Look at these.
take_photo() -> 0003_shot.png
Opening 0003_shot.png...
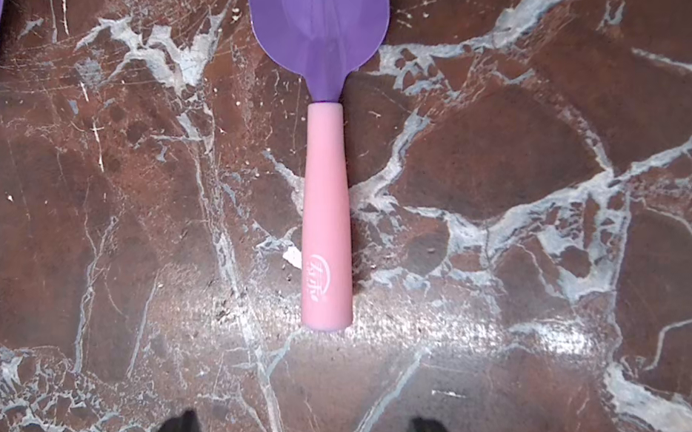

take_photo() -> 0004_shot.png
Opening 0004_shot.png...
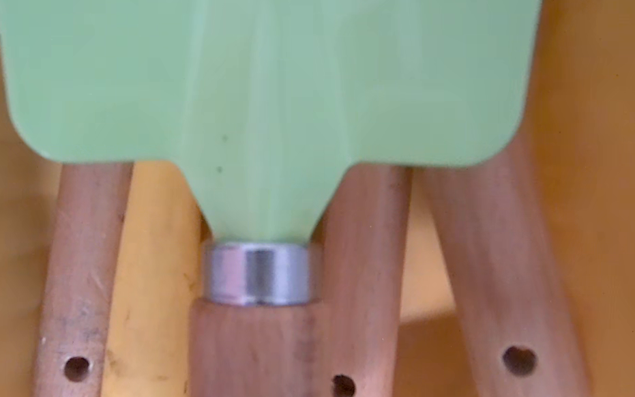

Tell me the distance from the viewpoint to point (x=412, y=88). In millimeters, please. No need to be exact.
75 millimetres
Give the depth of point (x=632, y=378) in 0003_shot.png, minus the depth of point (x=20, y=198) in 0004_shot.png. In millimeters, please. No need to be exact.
129 millimetres
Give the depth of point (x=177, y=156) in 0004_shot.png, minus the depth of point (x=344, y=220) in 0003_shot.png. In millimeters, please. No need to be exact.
-175 millimetres
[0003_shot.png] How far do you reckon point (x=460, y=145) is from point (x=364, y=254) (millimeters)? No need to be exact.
71 millimetres
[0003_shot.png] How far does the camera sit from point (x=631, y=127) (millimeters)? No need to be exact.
230 millimetres
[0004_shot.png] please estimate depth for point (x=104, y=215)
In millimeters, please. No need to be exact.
121 millimetres
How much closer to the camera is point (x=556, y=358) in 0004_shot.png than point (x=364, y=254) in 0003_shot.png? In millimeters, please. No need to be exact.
165 millimetres
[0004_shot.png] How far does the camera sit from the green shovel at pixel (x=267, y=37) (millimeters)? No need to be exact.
72 millimetres
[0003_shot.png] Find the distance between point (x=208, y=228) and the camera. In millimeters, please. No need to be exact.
282 millimetres
